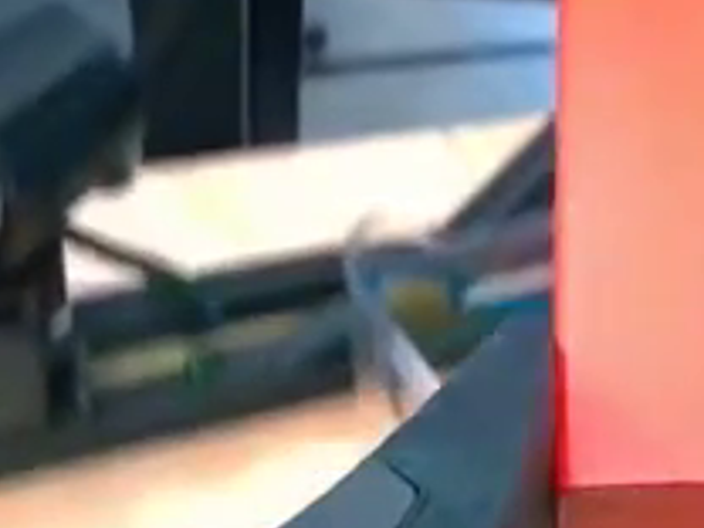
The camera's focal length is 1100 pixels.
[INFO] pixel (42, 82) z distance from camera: 347 millimeters
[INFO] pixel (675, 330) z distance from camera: 97 millimeters
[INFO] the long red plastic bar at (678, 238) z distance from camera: 103 millimeters
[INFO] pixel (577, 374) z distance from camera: 96 millimeters
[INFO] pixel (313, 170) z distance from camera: 595 millimeters
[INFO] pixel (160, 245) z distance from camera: 536 millimeters
